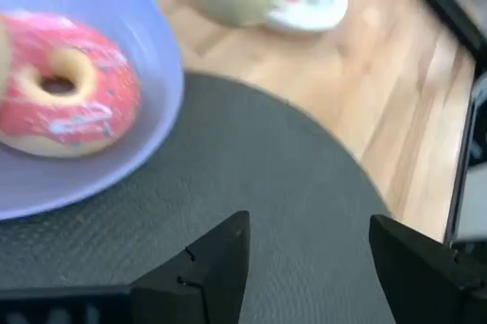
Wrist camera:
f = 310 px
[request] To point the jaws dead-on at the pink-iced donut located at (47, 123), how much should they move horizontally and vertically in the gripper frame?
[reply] left: 13.5cm; up: 2.6cm
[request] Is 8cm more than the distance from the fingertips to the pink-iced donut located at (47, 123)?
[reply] no
